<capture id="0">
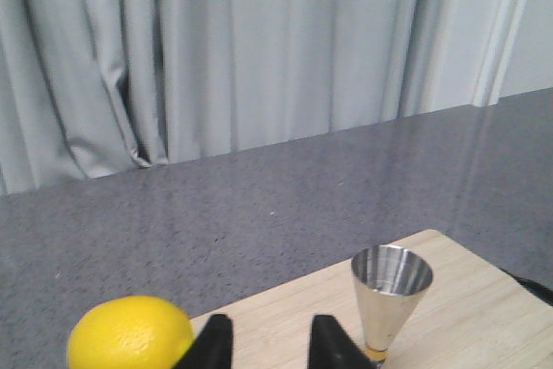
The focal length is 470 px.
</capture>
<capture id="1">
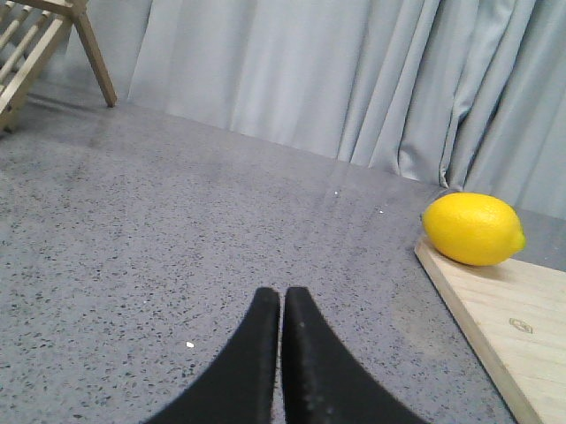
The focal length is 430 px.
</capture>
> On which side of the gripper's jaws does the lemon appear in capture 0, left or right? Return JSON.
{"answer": "left"}
